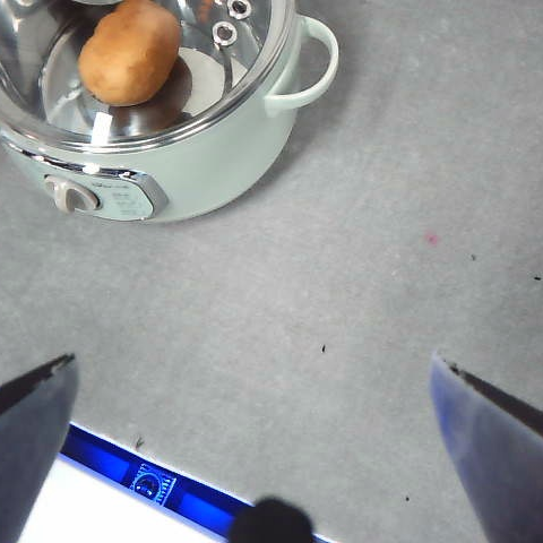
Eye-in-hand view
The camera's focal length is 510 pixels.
Relative to where the jaws point in the wrist view, the pot seen at <222, 170> is 0.4 cm up.
Measured at the fingertips, my distance to the lid seen at <7, 69> is 33.8 cm.
Centering the tool tip on the orange-brown potato seen at <128, 51> calls for a sideways translation of 10.0 cm left.
The end-effector-frame vertical offset from the gripper line to the orange-brown potato seen at <128, 51> comes out to 8.6 cm up.
To be in line with the pot seen at <222, 170>, the fingertips should slide 3.1 cm left.
